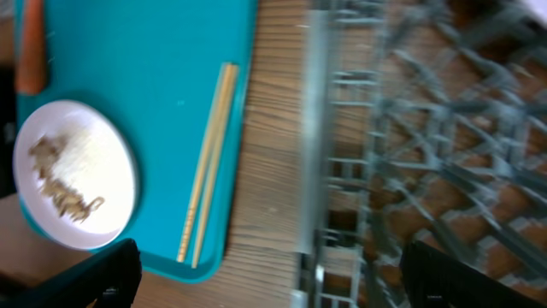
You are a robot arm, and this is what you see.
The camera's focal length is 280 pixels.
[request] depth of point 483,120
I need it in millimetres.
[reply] 231 mm or so.
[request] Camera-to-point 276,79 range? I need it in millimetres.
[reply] 280 mm or so.
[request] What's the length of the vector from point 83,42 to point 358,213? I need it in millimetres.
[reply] Roughly 370 mm.
